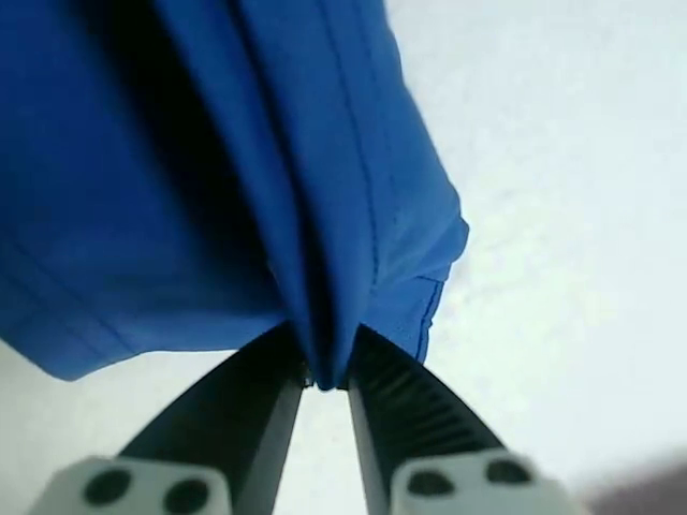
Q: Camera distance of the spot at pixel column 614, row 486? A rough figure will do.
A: It's roughly 21 cm from the lens.
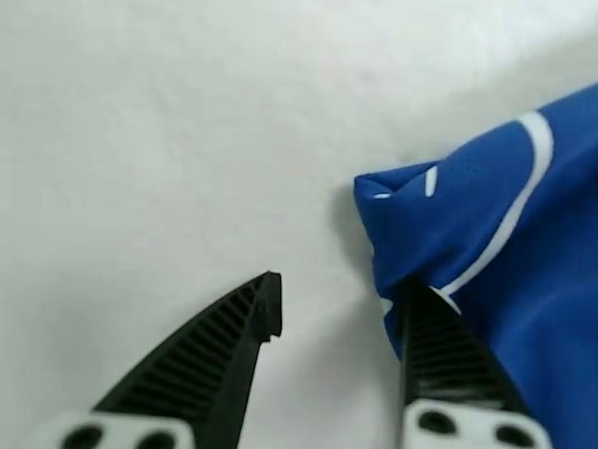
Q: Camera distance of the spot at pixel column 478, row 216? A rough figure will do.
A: It's roughly 10 cm from the lens.
